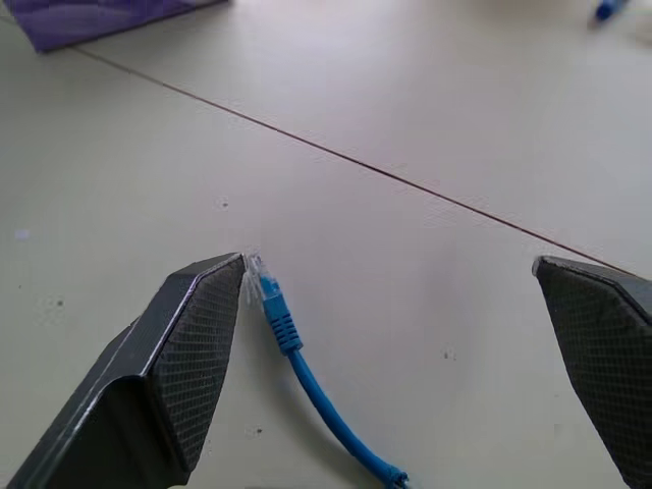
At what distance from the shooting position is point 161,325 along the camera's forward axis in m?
0.07

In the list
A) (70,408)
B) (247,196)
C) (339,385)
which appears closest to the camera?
(70,408)

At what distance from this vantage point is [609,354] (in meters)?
0.07

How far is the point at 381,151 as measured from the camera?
20.9 cm

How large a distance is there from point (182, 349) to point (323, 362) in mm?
82

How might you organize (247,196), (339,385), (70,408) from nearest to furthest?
(70,408) < (339,385) < (247,196)

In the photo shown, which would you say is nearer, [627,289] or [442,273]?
[627,289]

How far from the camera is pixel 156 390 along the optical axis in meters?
0.06

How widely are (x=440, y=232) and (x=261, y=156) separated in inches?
3.72

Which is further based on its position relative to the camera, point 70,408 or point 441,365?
point 441,365

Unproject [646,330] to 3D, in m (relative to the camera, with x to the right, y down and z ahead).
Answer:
(0.052, 0.014, 0.064)

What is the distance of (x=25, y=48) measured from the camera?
0.25 metres

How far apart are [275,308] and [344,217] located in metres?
0.06

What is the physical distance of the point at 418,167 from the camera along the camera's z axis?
8.03 inches

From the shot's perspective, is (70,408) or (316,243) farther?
(316,243)

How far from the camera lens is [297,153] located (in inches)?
8.02

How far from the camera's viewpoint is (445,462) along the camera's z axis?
124 mm

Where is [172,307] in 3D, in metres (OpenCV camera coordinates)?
(-0.026, 0.011, 0.069)

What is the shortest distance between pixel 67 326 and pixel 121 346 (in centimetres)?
10.6

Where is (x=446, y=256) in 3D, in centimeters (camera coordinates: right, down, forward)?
(5.3, 0.5, 16.9)

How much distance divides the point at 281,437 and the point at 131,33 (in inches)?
10.40

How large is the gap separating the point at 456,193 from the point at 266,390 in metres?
0.13

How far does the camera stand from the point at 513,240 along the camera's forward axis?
0.18m
